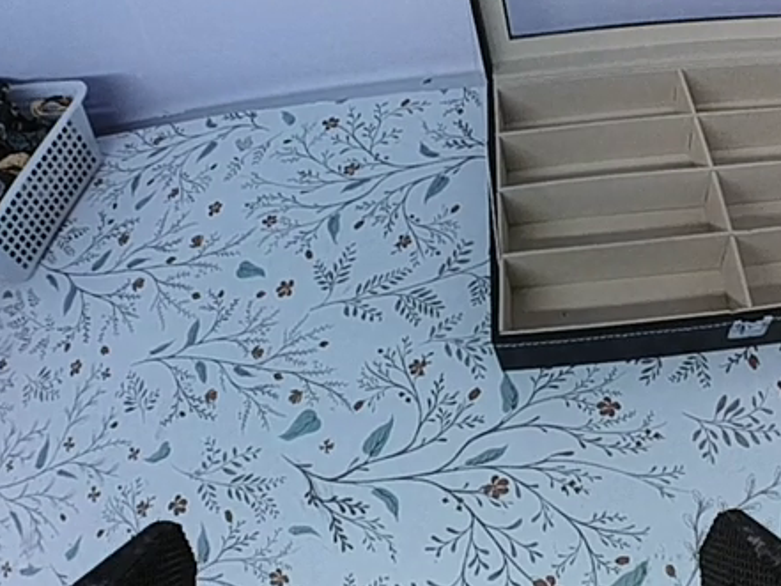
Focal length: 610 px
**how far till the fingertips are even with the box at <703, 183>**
34.0 cm.

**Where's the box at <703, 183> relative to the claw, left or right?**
Right.

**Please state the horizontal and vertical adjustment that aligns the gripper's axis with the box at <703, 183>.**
Right by 19.8 cm / down by 5.0 cm.

